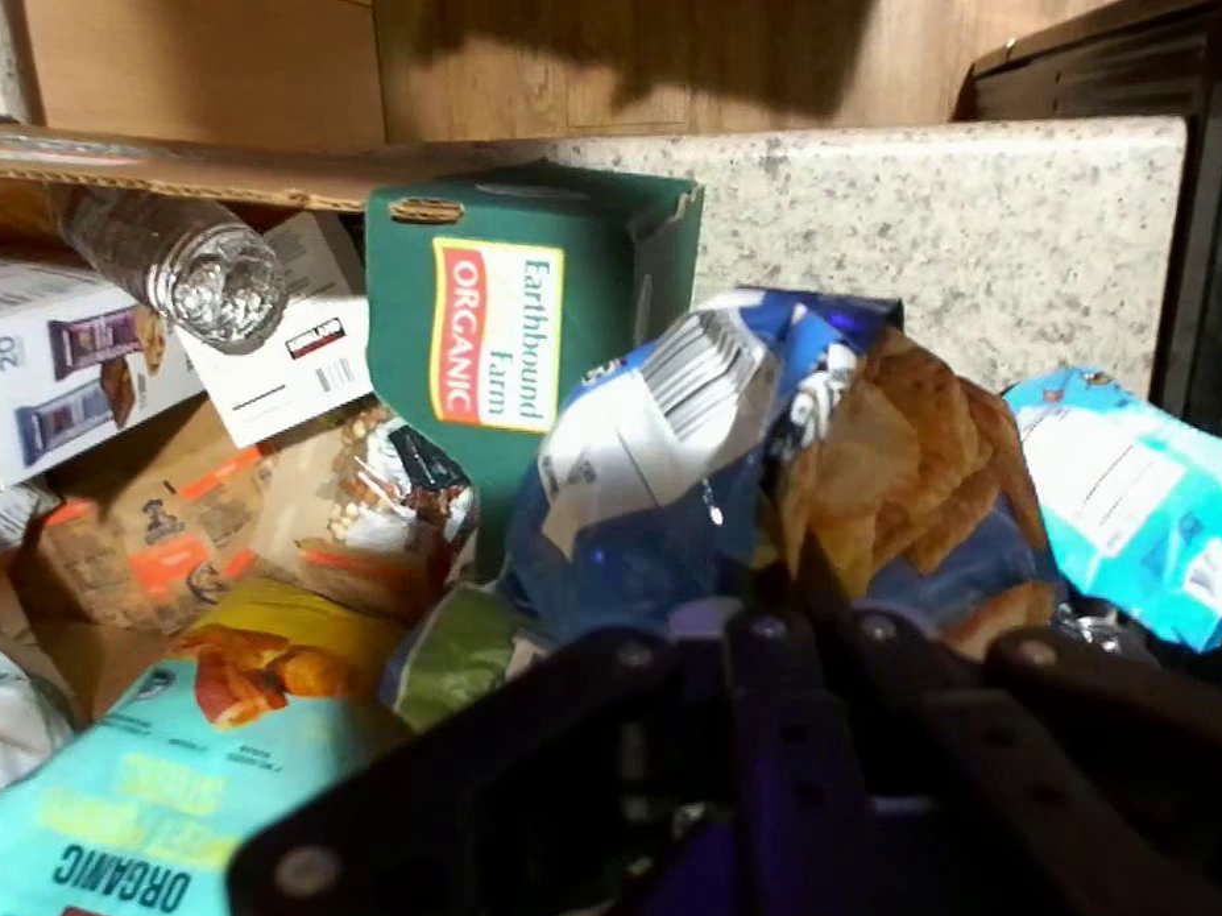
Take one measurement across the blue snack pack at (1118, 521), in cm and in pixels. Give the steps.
True span ≈ 10.8 cm
Edges: (1080, 588), (1178, 419)
Apparent span = √((1178 − 1080)² + (588 − 419)²) = 195 px
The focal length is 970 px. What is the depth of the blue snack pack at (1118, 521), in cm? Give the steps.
Depth = focal length × true span / apparent span = 970 × 10.8 / 195 = 53.7 cm
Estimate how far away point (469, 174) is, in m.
0.47
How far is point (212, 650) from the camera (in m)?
0.68
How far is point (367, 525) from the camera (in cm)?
72.9
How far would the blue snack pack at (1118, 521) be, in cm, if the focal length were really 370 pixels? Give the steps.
Depth = focal length × true span / apparent span = 370 × 10.8 / 195 = 20.5 cm
